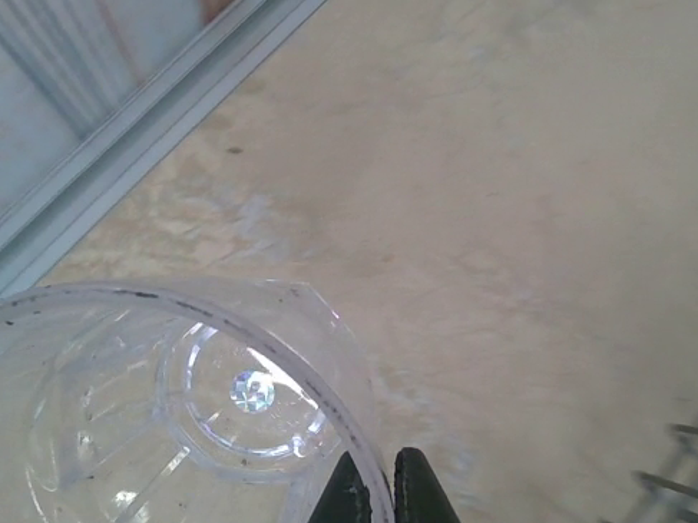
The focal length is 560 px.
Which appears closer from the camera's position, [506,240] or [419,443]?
[419,443]

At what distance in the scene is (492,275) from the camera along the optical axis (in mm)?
305

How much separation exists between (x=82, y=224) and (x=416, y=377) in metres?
0.19

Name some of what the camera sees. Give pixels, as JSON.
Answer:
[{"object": "clear cup", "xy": [194, 416]}, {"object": "clear tumbler", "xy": [136, 474]}]

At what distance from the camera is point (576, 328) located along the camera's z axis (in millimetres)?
306

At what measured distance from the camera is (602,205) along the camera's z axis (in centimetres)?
32.1

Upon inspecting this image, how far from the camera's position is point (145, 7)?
0.30m

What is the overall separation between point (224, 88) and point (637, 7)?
26.1cm

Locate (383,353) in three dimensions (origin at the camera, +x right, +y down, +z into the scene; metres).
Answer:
(0.018, 0.048, 0.290)

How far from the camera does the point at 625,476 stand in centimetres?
29.4

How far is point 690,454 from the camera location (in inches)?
11.84

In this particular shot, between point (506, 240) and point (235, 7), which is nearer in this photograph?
point (506, 240)

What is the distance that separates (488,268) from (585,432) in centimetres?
10.4

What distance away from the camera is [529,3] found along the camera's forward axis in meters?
0.34

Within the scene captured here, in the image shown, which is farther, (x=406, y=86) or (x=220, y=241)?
(x=406, y=86)

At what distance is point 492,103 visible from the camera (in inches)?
12.72

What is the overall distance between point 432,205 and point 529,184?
0.197 ft

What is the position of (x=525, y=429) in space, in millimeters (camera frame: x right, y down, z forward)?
(95, 90, 292)
